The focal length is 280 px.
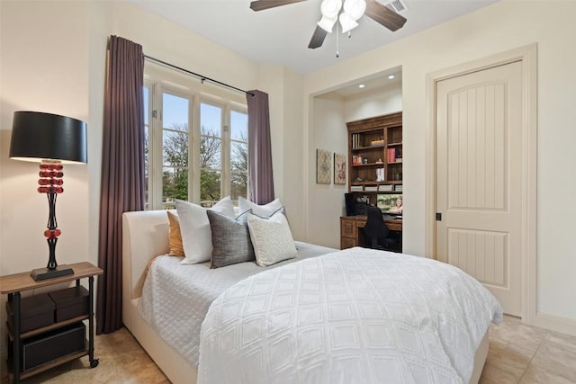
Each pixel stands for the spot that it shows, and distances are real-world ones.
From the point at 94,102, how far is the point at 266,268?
1868mm

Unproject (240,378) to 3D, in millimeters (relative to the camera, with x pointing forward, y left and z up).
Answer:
(1057, 180, -709)

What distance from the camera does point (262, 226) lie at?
2.08 meters

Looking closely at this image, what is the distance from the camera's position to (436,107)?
2949 mm

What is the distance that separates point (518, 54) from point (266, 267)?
2836 millimetres

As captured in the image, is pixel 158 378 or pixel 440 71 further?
pixel 440 71

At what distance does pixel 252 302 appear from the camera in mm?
1200

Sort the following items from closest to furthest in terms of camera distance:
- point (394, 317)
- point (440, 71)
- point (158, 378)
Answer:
1. point (394, 317)
2. point (158, 378)
3. point (440, 71)

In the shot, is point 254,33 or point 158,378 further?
point 254,33

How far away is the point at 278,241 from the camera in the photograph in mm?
2084

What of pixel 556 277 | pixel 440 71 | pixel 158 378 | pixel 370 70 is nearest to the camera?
pixel 158 378

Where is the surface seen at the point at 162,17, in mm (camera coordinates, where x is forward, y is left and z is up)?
(2736, 1237, 1720)

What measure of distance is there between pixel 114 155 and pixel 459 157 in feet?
10.5

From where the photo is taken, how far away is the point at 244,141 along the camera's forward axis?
3619 millimetres

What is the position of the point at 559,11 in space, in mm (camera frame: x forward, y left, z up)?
(2266, -2213, 1476)

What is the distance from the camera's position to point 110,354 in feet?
6.39

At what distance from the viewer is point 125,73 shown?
2.36 m

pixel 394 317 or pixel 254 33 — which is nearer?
pixel 394 317

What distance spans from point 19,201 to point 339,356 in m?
2.24

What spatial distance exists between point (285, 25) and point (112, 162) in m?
2.13

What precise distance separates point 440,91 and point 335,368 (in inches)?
118

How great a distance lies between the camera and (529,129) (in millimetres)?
2404

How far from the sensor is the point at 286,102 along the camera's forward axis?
3764 millimetres
